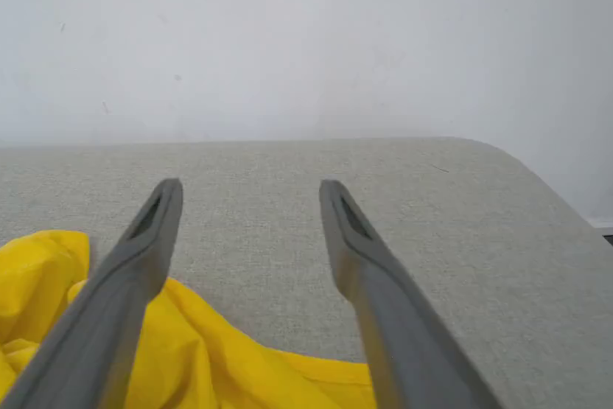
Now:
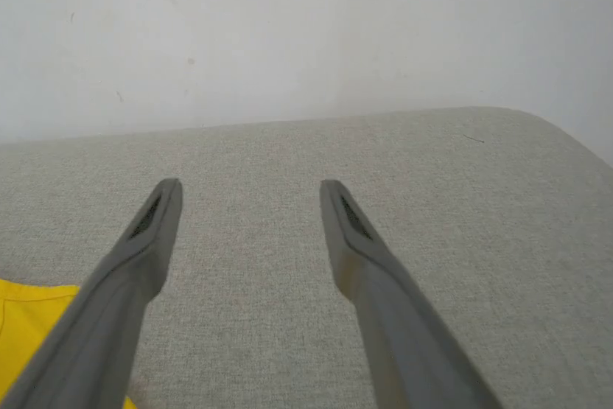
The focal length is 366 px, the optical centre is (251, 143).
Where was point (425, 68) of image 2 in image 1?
[400, 98]
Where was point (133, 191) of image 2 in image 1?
[114, 203]
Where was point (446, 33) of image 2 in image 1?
[420, 66]
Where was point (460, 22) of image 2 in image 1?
[434, 57]
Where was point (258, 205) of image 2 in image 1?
[234, 222]
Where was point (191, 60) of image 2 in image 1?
[177, 77]
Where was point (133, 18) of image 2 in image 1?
[124, 33]
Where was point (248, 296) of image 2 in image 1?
[220, 310]
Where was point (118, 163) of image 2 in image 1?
[100, 174]
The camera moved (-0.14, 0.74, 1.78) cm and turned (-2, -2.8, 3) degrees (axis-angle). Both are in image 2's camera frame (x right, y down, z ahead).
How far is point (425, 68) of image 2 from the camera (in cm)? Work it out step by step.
Same point in image 1: (400, 98)
Lens distortion: small
Corrected for the turn = (400, 98) rotated by (2, 2.8, -3) degrees = (419, 75)
Disparity in y = 75 - 68 = 7 px, too small to triangulate
Estimated depth ≈ 53.7 cm
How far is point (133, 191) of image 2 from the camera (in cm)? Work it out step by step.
Same point in image 1: (114, 203)
Lens distortion: small
Corrected for the turn = (114, 203) rotated by (2, 2.8, -3) degrees = (138, 196)
Disparity in x = 138 - 133 = 5 px, too small to triangulate
Estimated depth ≈ 34.1 cm
